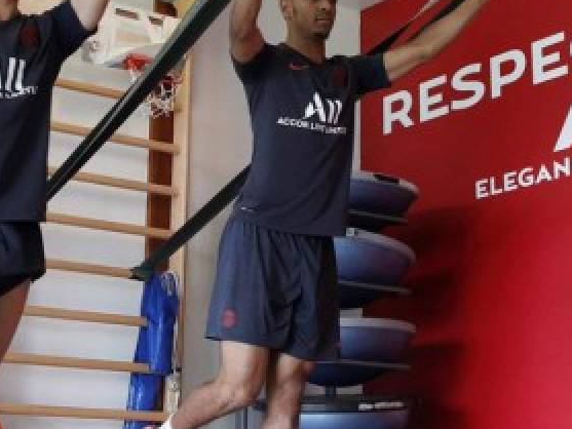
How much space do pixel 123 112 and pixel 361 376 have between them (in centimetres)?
166

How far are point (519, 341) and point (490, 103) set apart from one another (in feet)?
3.17

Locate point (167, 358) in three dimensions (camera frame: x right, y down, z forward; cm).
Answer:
(-43, 53, 447)

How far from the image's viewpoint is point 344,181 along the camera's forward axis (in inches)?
138

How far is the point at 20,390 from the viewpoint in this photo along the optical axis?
4.33 meters

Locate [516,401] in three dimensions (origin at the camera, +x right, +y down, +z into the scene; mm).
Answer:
(849, 694, 4619)

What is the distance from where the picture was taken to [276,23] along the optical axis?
17.5 feet

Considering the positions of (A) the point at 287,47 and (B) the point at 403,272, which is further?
(B) the point at 403,272

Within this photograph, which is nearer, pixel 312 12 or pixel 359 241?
pixel 312 12

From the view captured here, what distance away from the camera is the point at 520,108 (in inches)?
189

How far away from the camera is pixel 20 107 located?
8.77 ft

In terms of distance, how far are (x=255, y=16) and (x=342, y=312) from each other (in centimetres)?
214

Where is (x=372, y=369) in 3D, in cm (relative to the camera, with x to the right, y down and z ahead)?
(30, 55, 438)

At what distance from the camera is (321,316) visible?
11.3 ft

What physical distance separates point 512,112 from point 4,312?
8.87ft

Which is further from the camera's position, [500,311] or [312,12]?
[500,311]

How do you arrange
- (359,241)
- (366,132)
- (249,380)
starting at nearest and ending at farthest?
(249,380) → (359,241) → (366,132)

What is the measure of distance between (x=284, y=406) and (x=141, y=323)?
1173 millimetres

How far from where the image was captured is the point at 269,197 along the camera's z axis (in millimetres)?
3427

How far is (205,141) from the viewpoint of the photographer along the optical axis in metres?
5.04

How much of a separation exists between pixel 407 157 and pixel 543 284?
949 millimetres

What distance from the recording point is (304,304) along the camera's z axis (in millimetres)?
3431

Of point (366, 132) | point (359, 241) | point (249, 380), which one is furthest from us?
point (366, 132)
